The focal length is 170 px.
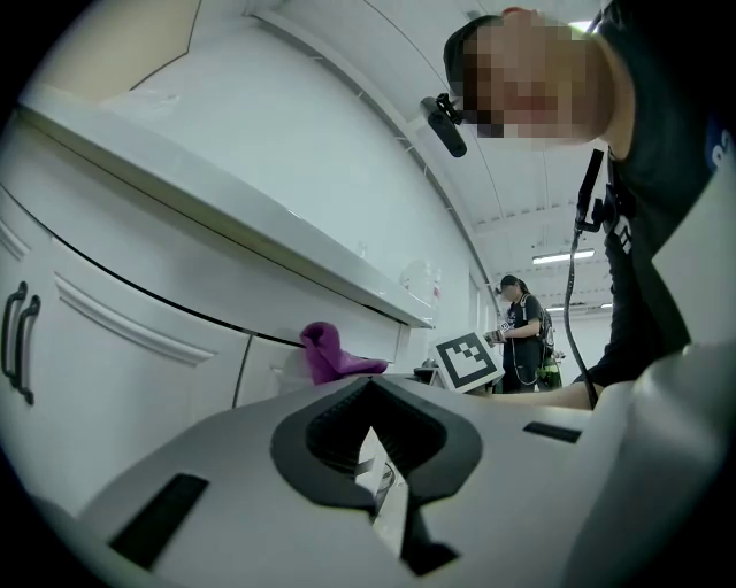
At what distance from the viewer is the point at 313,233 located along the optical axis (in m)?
0.198

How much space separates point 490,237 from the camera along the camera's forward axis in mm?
2627

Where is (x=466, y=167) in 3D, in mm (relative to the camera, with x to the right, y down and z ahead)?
(1213, -1569, 1684)

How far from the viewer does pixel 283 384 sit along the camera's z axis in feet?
0.644

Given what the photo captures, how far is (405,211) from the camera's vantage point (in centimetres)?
136.8

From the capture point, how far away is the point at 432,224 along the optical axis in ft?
5.805

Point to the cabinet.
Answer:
(151,343)

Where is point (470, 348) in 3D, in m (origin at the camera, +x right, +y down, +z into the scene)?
(0.114, 0.061, 0.171)

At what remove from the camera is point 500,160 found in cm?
143.8

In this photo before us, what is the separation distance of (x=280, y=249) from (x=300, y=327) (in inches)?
4.24

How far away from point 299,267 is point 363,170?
1.179m

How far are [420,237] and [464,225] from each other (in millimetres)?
1437

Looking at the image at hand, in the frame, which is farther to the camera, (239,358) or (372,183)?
(372,183)

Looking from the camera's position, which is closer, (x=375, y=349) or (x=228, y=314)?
(x=228, y=314)

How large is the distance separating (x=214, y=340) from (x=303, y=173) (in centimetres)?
88.7

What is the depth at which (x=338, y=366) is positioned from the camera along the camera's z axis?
0.194 metres

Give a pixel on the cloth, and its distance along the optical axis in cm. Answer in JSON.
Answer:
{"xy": [327, 351], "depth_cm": 19.7}

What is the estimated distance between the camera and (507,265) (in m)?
3.225

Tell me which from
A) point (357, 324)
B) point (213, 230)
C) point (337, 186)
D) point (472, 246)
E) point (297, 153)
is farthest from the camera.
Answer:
point (472, 246)
